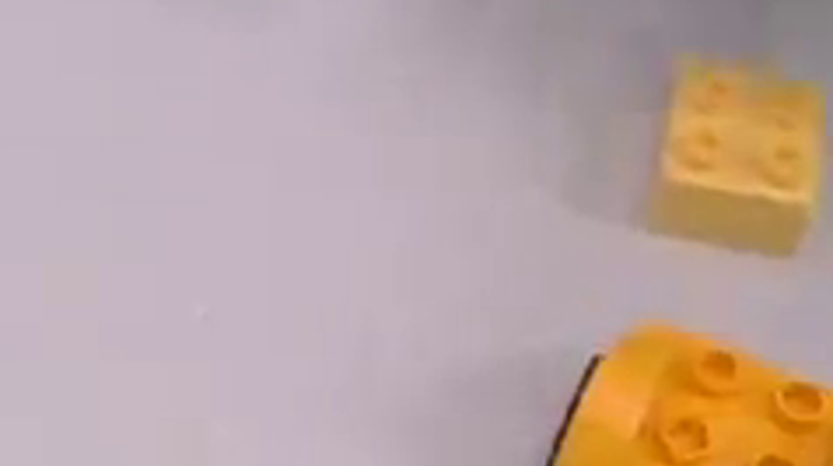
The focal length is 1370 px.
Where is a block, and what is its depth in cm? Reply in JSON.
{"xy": [743, 159], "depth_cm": 28.8}
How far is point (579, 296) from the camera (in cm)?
29.5
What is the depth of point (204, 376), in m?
0.29
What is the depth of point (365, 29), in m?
0.34
